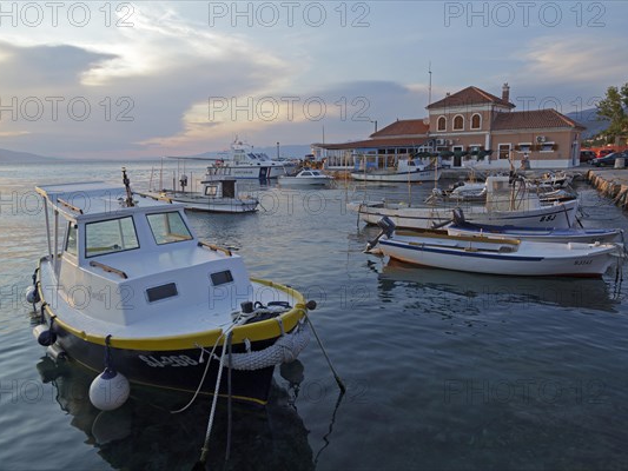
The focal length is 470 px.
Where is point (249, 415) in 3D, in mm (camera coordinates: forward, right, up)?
(7634, -1051, -2925)

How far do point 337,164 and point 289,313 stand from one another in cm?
6852

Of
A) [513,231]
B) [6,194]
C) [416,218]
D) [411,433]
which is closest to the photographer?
[411,433]

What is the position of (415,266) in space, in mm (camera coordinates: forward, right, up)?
(17623, 3844, -1183)

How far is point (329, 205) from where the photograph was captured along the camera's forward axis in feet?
130

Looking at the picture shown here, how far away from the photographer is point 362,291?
1481cm

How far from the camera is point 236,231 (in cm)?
2736

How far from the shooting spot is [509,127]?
59125 millimetres

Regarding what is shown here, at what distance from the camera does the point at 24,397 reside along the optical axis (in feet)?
29.0

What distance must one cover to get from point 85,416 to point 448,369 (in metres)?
6.70

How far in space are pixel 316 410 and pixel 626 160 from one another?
59.8 m

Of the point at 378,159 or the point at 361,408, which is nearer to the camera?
the point at 361,408

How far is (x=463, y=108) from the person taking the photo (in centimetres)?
6180

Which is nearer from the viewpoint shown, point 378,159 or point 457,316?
point 457,316

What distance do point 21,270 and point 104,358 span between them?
12.8 m

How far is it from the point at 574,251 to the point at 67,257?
48.4 feet

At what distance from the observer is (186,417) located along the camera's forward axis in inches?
301

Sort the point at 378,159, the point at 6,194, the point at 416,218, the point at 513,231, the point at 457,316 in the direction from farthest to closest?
the point at 378,159 → the point at 6,194 → the point at 416,218 → the point at 513,231 → the point at 457,316

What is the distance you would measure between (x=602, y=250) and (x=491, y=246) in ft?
11.8

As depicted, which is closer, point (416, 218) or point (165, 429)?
point (165, 429)

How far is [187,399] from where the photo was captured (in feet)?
26.0

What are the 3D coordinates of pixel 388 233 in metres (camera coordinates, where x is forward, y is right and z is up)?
(18.22, 2.91, 0.07)

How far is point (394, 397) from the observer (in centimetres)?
821
